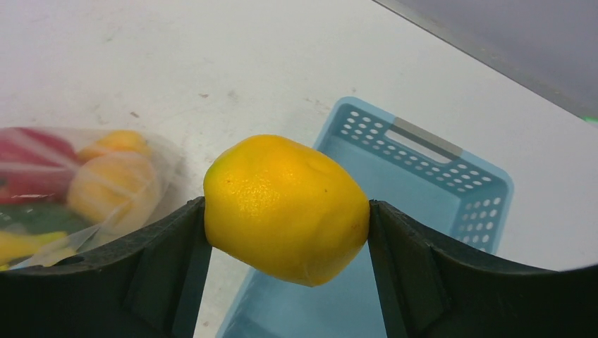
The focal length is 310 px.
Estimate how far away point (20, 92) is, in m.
0.395
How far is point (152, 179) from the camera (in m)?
0.304
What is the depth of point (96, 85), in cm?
40.5
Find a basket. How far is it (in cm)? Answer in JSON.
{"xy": [414, 172], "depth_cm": 39.6}
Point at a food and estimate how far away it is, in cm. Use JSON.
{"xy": [287, 216], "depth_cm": 11.1}
